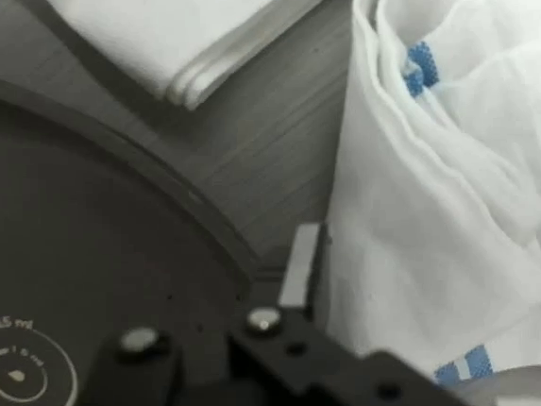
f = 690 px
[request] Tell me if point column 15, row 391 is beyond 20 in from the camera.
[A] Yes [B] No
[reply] B
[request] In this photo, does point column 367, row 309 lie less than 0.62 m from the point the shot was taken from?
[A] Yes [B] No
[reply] A
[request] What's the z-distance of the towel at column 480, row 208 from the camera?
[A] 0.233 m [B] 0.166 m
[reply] A
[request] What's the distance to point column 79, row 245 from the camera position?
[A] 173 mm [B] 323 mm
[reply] B
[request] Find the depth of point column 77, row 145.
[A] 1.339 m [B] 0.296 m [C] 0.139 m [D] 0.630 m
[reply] B
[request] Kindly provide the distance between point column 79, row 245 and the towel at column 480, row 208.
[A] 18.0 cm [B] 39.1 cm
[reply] A
